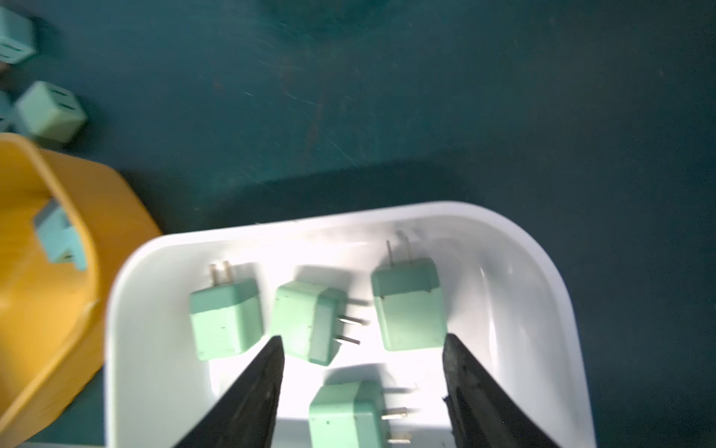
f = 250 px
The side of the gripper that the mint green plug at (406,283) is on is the right.
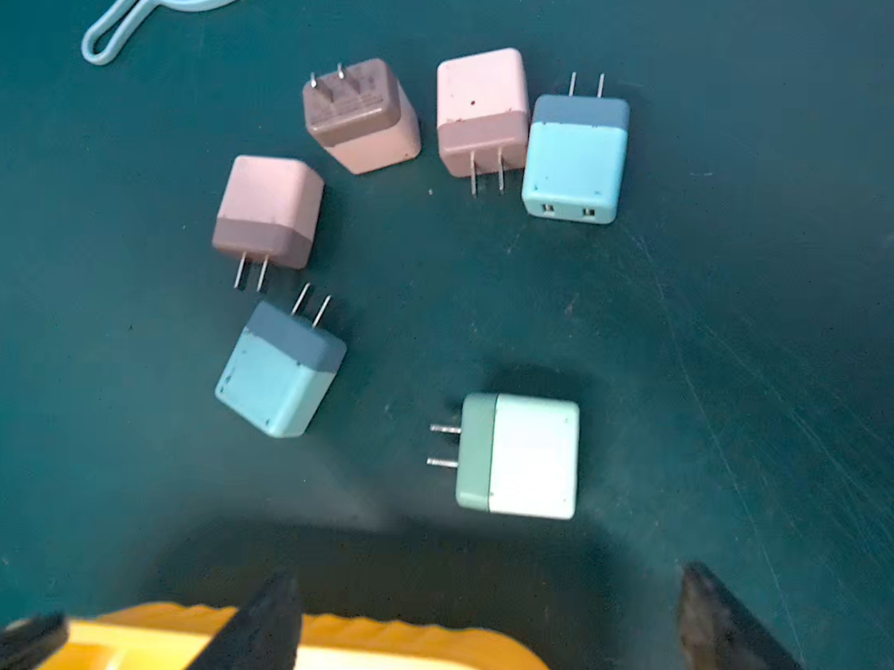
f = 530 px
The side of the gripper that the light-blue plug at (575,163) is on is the right.
